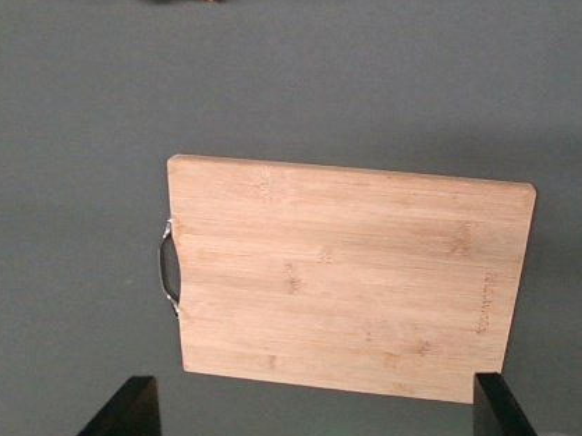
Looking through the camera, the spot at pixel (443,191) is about 46.1 cm away.
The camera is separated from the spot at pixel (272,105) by 47.6 cm.
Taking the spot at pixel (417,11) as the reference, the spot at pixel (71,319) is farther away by 18.9 cm.
